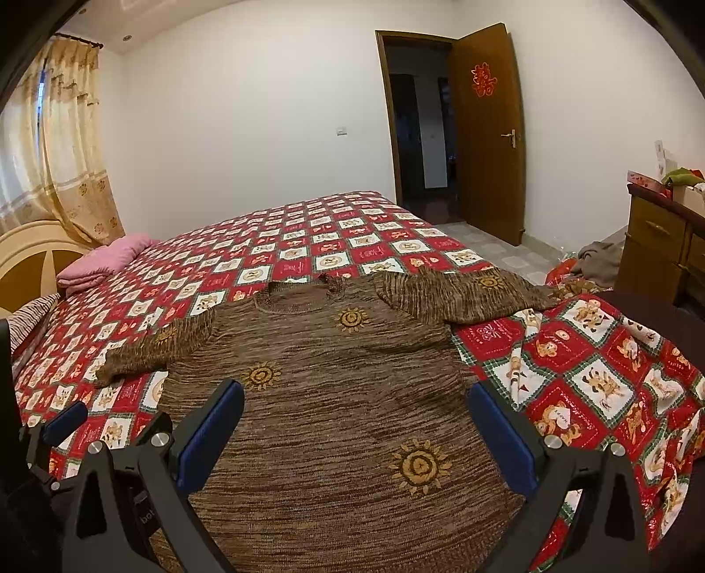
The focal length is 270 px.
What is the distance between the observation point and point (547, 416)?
0.222 metres

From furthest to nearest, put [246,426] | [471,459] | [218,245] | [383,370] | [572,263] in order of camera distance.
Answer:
[572,263], [218,245], [383,370], [246,426], [471,459]

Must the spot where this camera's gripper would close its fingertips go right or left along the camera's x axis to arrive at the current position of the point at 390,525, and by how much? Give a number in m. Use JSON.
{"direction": "right", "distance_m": 0.030}

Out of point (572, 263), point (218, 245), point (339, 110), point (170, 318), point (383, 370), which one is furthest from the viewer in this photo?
point (339, 110)

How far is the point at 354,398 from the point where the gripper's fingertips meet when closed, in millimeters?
192

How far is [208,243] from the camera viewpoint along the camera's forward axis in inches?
39.22

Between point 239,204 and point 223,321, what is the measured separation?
1781 millimetres

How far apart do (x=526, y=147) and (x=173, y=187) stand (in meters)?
2.850

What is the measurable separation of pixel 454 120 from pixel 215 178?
7.682 ft

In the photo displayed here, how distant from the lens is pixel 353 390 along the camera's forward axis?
31.6 cm

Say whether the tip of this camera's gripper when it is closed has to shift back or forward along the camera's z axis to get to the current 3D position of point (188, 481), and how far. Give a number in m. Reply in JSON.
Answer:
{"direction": "back", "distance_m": 0.061}

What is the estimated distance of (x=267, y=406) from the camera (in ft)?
1.005

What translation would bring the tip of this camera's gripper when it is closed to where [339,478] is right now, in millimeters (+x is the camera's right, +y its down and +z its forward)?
(-16, 134, 97)

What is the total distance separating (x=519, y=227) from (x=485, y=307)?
2.106m

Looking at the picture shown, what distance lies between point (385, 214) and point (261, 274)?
0.515 meters

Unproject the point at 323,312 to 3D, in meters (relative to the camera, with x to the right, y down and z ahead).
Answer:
(-0.054, 0.014, 0.456)

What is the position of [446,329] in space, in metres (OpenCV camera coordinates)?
(0.128, 0.035, 0.364)

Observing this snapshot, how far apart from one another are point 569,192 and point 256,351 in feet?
7.052

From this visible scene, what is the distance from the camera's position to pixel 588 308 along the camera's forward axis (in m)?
0.319

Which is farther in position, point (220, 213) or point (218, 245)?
point (220, 213)

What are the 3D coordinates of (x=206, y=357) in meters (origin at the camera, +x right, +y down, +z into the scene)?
(-0.242, 0.087, 0.389)

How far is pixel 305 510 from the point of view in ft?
0.651

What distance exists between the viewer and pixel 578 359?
0.262 metres

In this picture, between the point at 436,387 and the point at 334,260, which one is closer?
the point at 436,387

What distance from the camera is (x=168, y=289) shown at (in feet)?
2.169

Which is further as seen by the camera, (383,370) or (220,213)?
(220,213)

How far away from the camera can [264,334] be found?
43.1cm
